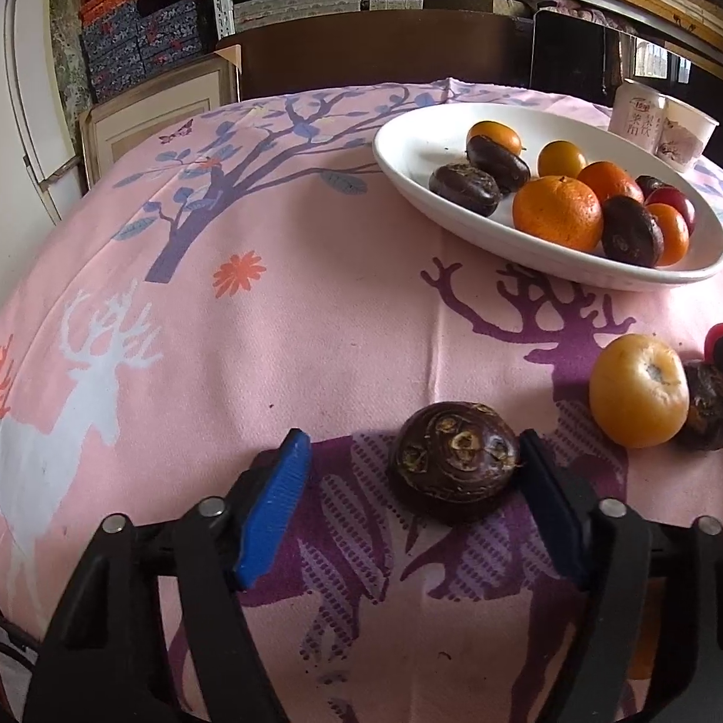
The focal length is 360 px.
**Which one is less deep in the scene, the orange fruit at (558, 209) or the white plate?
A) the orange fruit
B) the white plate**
A

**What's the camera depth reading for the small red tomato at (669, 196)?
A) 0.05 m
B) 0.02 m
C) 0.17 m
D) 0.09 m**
C

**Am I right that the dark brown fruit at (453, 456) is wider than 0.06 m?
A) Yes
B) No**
B

